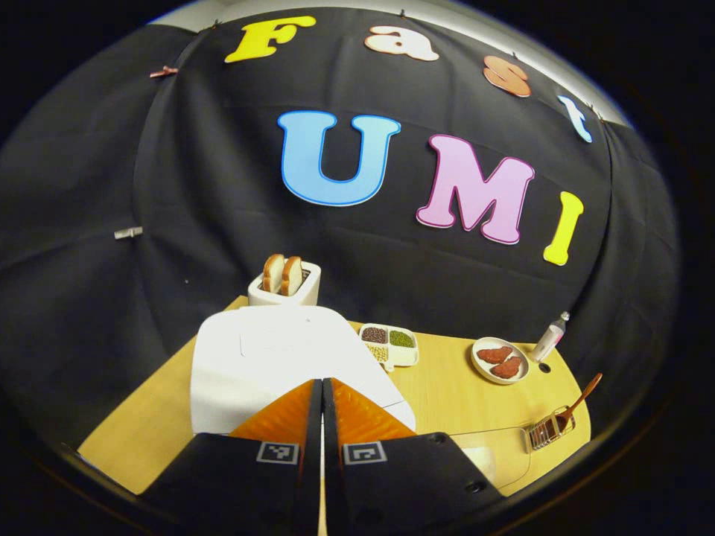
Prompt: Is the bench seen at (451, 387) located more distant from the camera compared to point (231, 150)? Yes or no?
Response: no

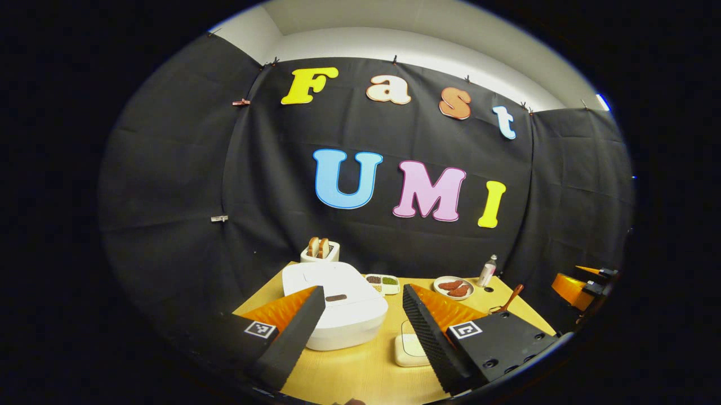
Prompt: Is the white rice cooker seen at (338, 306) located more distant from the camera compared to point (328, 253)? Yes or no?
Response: no

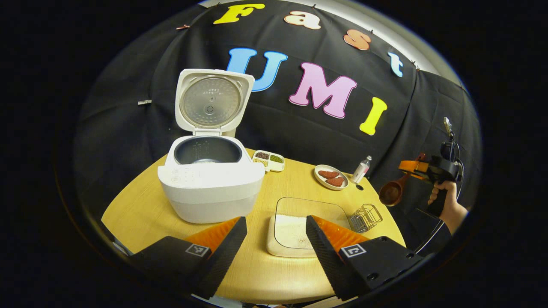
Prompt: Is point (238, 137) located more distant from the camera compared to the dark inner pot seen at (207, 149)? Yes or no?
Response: yes

